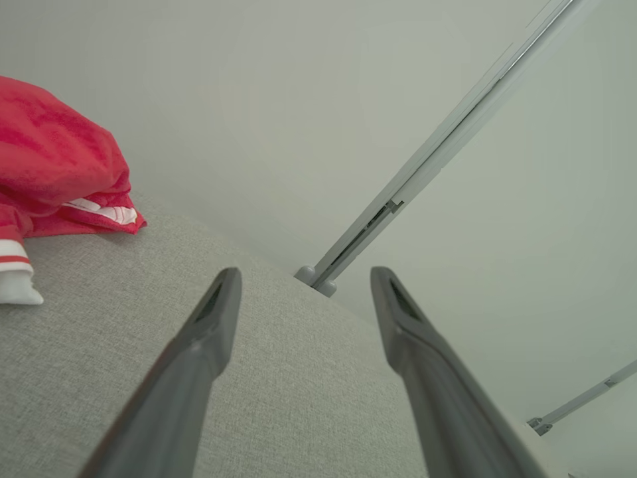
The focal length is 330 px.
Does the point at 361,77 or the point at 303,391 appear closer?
the point at 303,391

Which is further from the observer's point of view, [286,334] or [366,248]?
[366,248]

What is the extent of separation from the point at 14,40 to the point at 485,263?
1079 millimetres

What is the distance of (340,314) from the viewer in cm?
45.3

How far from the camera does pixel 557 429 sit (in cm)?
108.0

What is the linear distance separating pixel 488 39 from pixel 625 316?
85.3cm

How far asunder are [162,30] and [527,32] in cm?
65.1

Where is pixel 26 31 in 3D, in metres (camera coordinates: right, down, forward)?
(-0.526, -0.375, 0.558)

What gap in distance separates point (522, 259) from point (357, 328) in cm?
57.5

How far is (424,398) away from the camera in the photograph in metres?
0.066

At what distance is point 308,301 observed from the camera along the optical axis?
0.420m

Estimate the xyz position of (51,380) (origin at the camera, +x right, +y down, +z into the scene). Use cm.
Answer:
(-14.6, 7.7, 16.6)

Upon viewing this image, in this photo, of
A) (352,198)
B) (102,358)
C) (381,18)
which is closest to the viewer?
(102,358)

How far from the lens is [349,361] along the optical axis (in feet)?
1.174

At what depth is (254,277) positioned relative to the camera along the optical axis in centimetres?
38.1

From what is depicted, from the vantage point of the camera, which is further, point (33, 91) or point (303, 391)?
point (303, 391)

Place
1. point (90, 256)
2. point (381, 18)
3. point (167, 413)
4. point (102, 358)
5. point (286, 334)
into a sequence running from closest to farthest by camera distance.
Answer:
point (167, 413)
point (102, 358)
point (90, 256)
point (286, 334)
point (381, 18)

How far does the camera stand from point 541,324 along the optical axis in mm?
891

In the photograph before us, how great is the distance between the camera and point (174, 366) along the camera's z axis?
6.8 cm

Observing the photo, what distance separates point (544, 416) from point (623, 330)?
392 millimetres

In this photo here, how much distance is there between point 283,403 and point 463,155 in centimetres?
62.5

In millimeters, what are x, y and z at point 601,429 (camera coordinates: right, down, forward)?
(981, 658, 1061)

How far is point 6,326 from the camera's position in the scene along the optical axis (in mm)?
172
